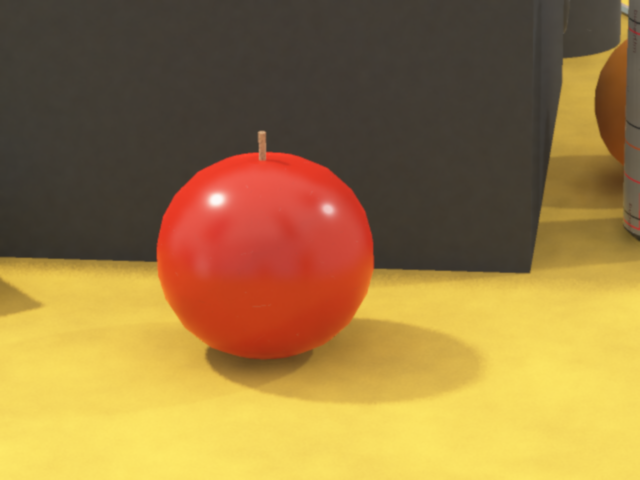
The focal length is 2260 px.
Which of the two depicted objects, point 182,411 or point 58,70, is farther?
point 58,70

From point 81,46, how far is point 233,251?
15.8cm

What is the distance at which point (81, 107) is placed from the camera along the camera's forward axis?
911 millimetres

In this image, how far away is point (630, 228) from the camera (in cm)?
93.9

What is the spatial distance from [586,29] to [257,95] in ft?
1.250

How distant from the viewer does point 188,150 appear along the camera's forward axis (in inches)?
35.85

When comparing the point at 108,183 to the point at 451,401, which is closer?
the point at 451,401

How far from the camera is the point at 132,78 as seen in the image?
0.904 meters

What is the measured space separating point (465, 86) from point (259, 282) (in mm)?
148

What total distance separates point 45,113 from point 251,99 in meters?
0.085

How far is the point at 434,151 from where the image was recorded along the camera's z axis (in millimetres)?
896

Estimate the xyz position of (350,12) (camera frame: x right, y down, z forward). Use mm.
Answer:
(12, -89, 883)

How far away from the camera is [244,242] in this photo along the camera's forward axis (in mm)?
784

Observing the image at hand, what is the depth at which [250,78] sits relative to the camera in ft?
2.943

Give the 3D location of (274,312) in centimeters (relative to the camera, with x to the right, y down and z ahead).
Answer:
(-1.6, 2.5, 78.9)

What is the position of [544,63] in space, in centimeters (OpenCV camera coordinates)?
(9.7, -7.6, 97.7)

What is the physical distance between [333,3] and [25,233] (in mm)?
163

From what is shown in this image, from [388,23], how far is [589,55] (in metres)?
0.379

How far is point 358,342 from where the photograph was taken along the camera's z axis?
0.838 meters

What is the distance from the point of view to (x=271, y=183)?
795 mm

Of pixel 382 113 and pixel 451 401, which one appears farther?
pixel 382 113
